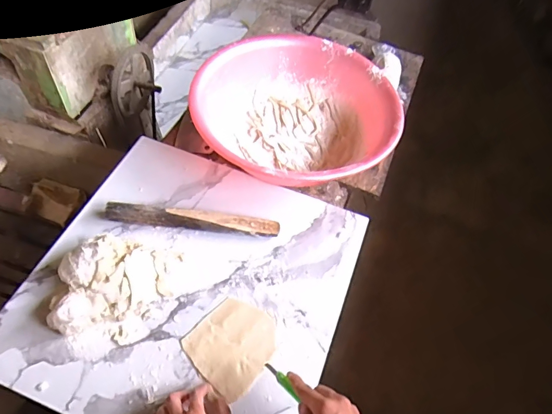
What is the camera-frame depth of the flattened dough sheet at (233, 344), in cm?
63.6
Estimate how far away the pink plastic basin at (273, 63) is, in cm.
85.5
